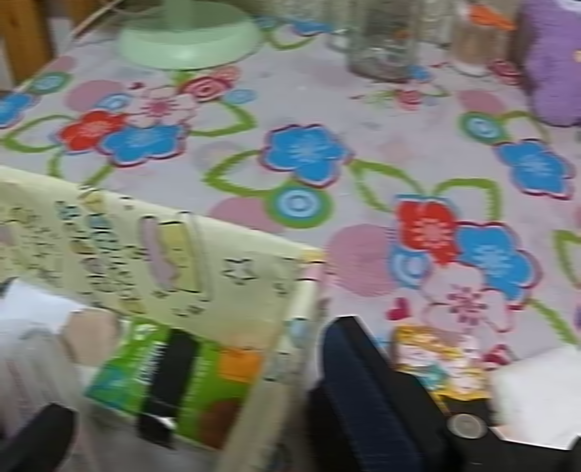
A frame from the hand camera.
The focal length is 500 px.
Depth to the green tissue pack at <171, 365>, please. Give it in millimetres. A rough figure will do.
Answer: 224 mm
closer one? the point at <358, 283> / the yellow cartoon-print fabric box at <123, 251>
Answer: the yellow cartoon-print fabric box at <123, 251>
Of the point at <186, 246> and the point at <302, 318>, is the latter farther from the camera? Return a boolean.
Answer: false
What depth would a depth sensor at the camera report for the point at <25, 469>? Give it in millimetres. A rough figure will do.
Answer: 88 mm
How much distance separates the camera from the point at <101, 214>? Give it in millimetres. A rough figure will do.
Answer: 214 mm
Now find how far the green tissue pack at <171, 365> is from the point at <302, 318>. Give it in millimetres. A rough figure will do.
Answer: 82 mm
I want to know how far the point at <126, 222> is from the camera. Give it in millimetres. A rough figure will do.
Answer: 212 mm
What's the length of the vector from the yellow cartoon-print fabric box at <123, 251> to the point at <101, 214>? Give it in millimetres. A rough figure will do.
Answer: 21 mm
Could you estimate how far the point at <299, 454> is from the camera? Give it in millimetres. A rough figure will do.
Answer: 235 mm
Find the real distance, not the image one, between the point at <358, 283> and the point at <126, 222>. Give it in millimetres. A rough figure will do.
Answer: 160 mm
